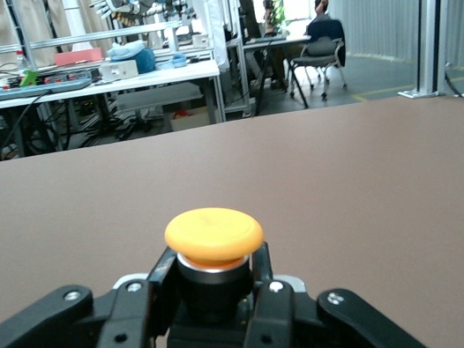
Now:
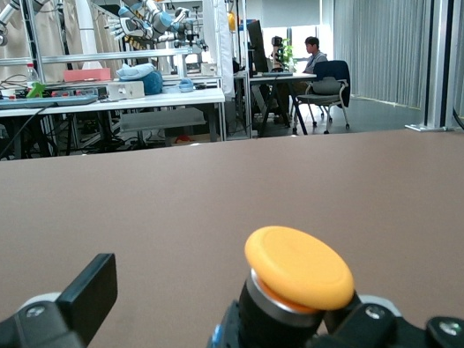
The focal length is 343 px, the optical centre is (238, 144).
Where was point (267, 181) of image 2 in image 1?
[264, 164]
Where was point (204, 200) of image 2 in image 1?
[204, 189]
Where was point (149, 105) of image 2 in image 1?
[144, 84]
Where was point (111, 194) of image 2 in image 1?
[115, 189]
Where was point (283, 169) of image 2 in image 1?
[279, 150]
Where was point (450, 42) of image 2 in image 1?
[440, 5]
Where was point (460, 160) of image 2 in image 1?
[451, 128]
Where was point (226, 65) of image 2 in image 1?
[217, 36]
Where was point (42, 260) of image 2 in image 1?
[59, 262]
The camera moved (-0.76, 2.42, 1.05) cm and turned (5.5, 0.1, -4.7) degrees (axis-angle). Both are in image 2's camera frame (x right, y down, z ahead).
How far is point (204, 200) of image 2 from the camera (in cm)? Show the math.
Match in image 1: (204, 189)
Lens distortion: small
Without the rotation = (204, 189) rotated by (-5.5, -0.1, 4.7) degrees = (198, 220)
Disparity in y = 220 - 200 = 20 px
Pixels from centre = 220 - 144 = 76 px
Depth = (focal length · move down - pixels from centre · move ahead) / disparity = (343 · 2.42 - 76 · 1.05) / 20 = (830.06 - 79.8) / 20 = 750.26 / 20 = 37.5 cm
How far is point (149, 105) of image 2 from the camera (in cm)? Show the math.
Match in image 1: (144, 84)
Lens distortion: small
Without the rotation = (144, 84) rotated by (-5.5, -0.1, 4.7) degrees = (148, 110)
Disparity in y = 110 - 105 = 5 px, too small to triangulate
Depth by eye ≈ 167.6 cm
